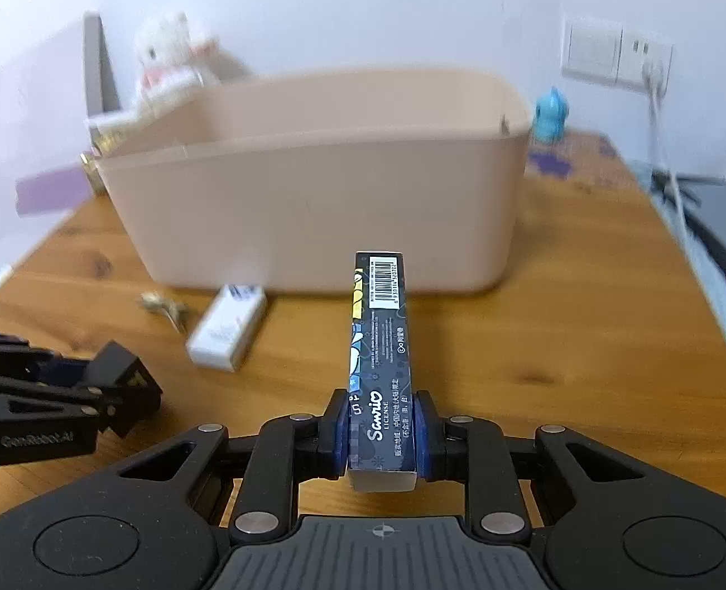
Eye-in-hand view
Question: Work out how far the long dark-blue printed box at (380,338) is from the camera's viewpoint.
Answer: 14.8 cm

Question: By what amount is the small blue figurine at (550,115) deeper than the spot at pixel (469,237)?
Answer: 24.3 cm

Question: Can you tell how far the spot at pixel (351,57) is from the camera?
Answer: 55.8 cm

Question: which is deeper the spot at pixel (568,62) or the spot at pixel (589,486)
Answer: the spot at pixel (568,62)

